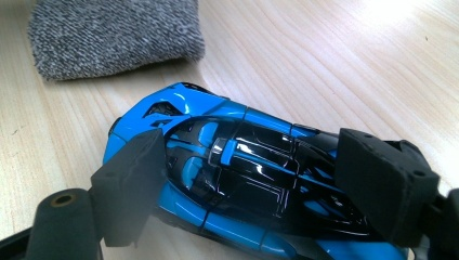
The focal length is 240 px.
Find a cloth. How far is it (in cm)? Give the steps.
Position in the image: (108, 33)
Opposite edges: (29, 40), (204, 40)
Size in the image = 204 − 29 = 175 px
Physical size ≈ 10.5 cm
Depth = focal length × physical size ÷ size in the image = 240 × 10.5 ÷ 175 = 14.4 cm
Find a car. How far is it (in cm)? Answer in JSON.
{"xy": [206, 108], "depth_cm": 11.9}
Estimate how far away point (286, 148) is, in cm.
10.4
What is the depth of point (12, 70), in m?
0.152
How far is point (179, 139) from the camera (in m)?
0.111
